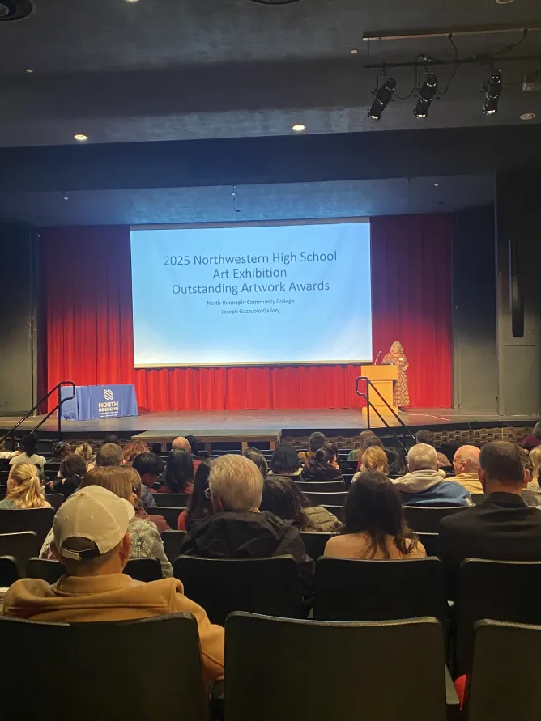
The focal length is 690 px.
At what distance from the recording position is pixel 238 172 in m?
10.6

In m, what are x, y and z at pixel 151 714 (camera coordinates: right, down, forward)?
(-0.25, 0.75, 1.45)

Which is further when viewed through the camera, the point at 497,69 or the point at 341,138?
the point at 341,138

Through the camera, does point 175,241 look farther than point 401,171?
Yes

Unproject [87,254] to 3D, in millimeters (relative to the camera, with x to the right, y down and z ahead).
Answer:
(-3667, -2127, 13753)

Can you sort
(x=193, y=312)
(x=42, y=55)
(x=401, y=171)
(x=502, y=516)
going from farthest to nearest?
(x=193, y=312) → (x=401, y=171) → (x=42, y=55) → (x=502, y=516)

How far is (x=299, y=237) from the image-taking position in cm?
1269

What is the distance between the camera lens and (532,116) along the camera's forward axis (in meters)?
8.53

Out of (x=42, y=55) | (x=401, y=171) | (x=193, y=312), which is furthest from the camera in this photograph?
(x=193, y=312)

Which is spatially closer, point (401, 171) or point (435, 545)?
point (435, 545)

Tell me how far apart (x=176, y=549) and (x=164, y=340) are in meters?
10.2

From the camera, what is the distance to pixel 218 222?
12936mm

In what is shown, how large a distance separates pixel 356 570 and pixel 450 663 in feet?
1.83

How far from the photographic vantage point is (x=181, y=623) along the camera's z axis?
1405 mm

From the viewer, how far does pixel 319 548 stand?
301 cm

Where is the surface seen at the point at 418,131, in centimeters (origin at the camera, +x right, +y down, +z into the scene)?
(220, -342, 1035)

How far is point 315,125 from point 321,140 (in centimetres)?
189

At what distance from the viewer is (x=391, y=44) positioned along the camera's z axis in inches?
262

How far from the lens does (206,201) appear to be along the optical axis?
37.8 ft

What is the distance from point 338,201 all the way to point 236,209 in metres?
1.79

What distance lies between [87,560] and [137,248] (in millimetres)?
12039

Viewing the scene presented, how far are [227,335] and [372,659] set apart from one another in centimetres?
1160

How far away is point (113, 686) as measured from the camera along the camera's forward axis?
143cm
